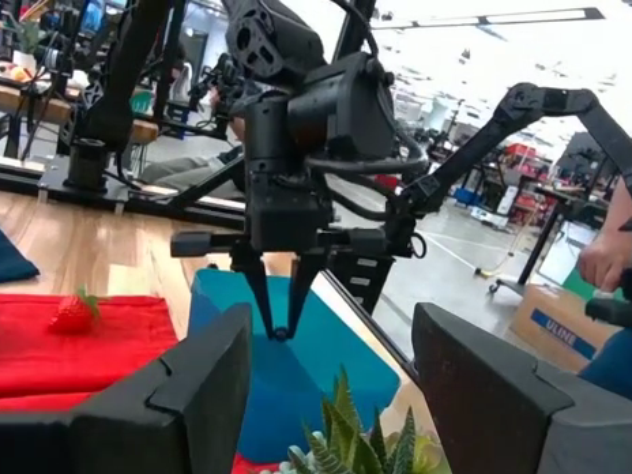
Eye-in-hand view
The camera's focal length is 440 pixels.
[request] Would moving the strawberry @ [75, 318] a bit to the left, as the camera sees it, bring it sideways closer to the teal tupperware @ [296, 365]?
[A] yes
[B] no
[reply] B
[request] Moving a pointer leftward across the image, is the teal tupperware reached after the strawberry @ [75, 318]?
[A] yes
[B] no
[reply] B
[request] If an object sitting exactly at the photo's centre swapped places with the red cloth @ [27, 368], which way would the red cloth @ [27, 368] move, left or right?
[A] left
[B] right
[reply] B
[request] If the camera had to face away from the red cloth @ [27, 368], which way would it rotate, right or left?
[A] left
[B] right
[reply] B
